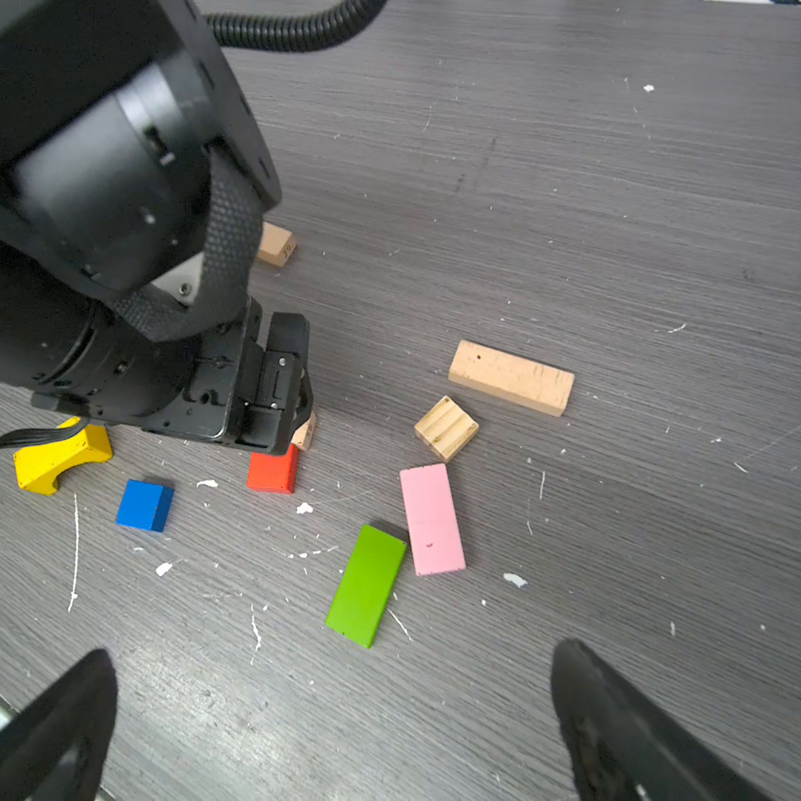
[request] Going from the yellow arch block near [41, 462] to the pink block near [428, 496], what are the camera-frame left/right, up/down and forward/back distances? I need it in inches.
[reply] 10.6 to the right; 0.5 down; 1.9 back
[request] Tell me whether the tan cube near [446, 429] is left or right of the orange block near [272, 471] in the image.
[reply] right
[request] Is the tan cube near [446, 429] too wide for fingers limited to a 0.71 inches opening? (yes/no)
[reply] Yes.
